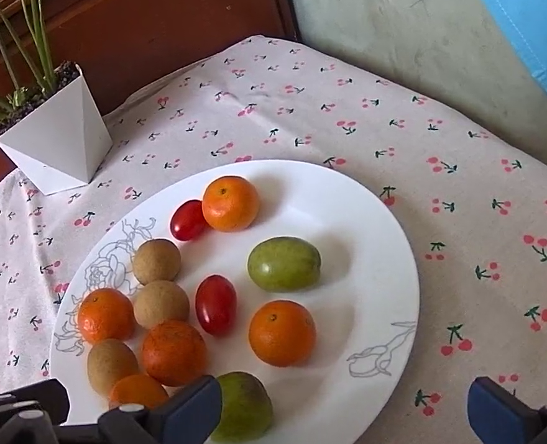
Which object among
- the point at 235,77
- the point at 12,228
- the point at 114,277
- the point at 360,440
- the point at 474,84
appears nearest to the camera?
the point at 360,440

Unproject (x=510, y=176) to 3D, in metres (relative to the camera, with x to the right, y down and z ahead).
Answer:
(0.136, -0.029, 0.244)

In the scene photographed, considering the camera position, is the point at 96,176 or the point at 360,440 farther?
the point at 96,176

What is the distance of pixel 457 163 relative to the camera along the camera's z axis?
0.262 meters

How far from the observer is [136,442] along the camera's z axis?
75 mm

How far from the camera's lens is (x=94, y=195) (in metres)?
0.355

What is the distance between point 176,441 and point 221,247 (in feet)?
0.574

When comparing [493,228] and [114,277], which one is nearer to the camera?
[493,228]

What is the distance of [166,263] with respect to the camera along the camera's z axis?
0.249m

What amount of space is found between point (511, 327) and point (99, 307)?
205 millimetres

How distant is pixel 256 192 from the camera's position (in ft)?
0.871

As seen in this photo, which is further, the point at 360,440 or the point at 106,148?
the point at 106,148

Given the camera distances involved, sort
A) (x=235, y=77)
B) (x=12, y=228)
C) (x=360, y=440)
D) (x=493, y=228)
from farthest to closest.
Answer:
(x=235, y=77), (x=12, y=228), (x=493, y=228), (x=360, y=440)

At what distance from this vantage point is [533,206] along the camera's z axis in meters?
0.227

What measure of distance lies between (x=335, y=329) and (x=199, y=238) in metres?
0.107

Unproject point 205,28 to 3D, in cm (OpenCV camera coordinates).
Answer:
(-7.5, -20.1, 44.9)

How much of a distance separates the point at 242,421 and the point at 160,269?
0.342ft

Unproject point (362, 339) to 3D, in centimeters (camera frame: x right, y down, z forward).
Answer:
(3.8, 5.2, 19.6)

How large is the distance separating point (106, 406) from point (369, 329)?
0.138m

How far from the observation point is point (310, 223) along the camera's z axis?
0.256 m

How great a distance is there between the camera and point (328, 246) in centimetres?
24.2

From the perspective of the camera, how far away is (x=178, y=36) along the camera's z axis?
44.0 centimetres

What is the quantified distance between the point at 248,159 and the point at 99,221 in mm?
122
